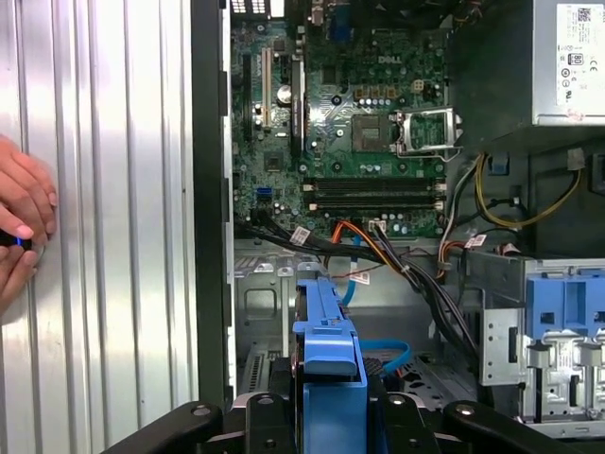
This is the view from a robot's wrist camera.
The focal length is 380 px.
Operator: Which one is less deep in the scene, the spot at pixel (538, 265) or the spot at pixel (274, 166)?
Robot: the spot at pixel (538, 265)
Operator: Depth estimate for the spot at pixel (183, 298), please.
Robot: 17.3 in
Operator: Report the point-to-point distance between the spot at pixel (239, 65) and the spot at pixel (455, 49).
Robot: 9.5 in
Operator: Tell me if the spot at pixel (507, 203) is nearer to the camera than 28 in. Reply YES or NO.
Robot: YES
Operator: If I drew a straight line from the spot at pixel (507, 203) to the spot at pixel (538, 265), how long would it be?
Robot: 6.9 in
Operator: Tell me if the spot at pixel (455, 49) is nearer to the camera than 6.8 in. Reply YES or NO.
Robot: NO
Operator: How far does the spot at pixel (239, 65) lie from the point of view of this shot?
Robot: 16.3 in
